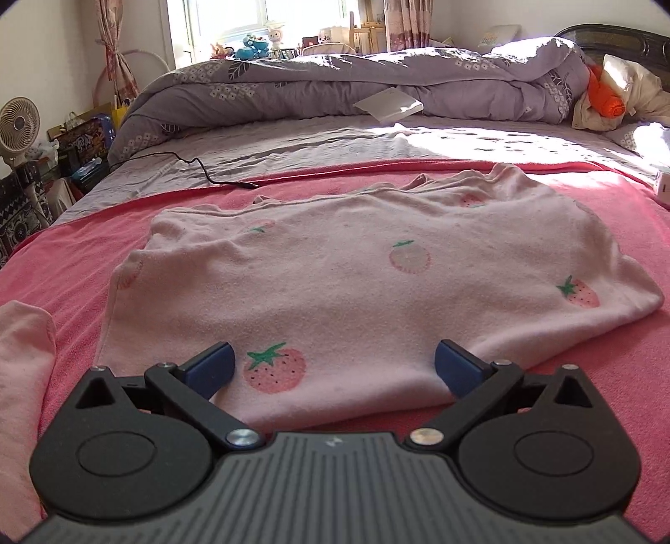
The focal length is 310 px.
(1) From this vantage point, how far off is the bunched purple duvet at [335, 88]?
Solution: 78.2 centimetres
(2) Looking at this photo, what's the depth of the white box at [387, 105]?
Solution: 72.4 centimetres
(3) Is the pink blanket at [76, 243] out past 20 centimetres from the camera?
Solution: Yes
